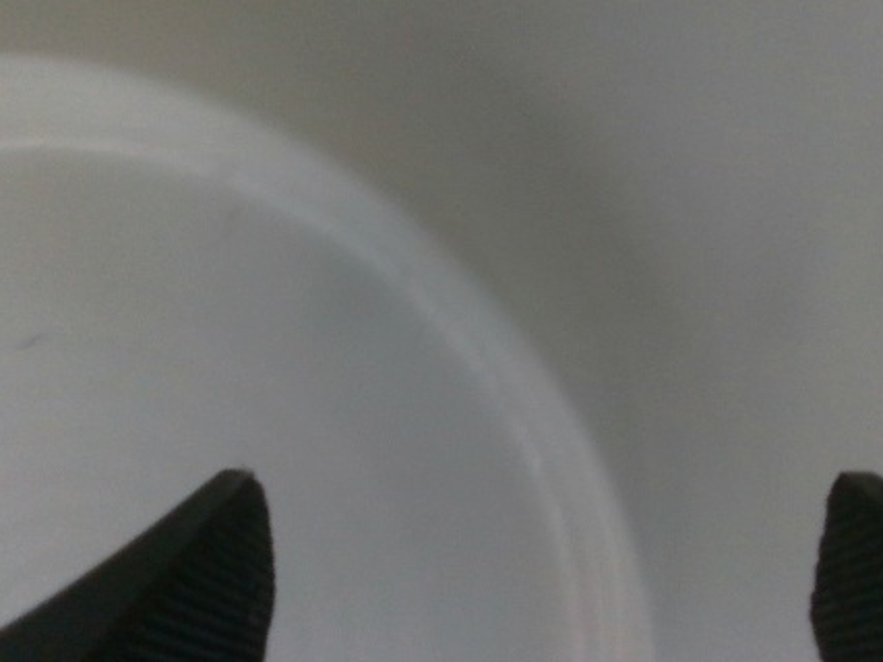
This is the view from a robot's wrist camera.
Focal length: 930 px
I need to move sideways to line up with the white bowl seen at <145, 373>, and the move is 6.3 cm left.
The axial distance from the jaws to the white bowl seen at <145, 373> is 3.8 cm.
